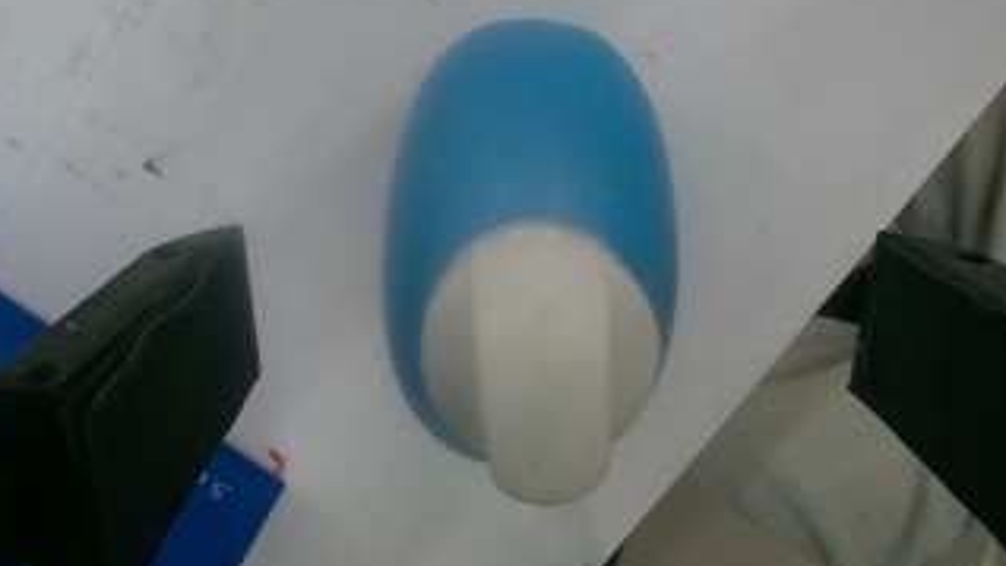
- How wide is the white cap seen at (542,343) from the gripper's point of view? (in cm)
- About 3.2 cm
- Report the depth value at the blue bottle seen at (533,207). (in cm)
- About 10.2 cm
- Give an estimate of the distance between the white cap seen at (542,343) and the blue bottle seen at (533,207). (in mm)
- About 23 mm
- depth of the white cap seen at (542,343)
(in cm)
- About 8.6 cm
